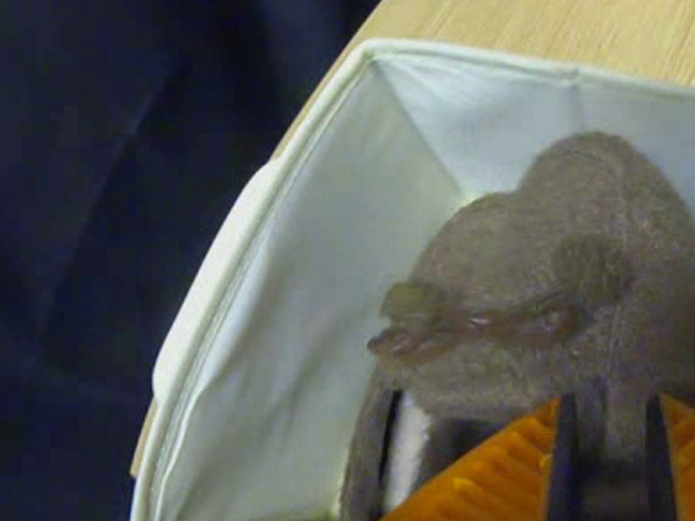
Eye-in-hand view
### In this picture, how far from the camera is the point at 127,239?
[1] 49.4 centimetres
[2] 80.7 centimetres
2

### Please compute the straight-line distance between the point at 308,491 and the point at 360,254.
[1] 29.4 centimetres
[2] 14.4 centimetres
[3] 7.1 centimetres
[4] 3.5 centimetres
2

### If I'm looking through this camera, how far away is the point at 147,111?
[1] 38.7 centimetres
[2] 78.1 centimetres
2

### What's the depth to the point at 351,257?
[1] 26.4 centimetres
[2] 12.4 centimetres
[3] 8.5 centimetres
[4] 18.1 centimetres
1

### I want to know how far the point at 308,491 is from the camera.
[1] 43.6 centimetres
[2] 100.8 centimetres
[3] 28.7 centimetres
[4] 66.3 centimetres
3

### Tell me the distance from the camera to the point at 360,254.
[1] 26.9 centimetres
[2] 17.0 centimetres
1

### At what distance from the camera does the point at 304,500 appear?
[1] 51.6 centimetres
[2] 15.9 centimetres
[3] 28.6 centimetres
[4] 8.8 centimetres
3

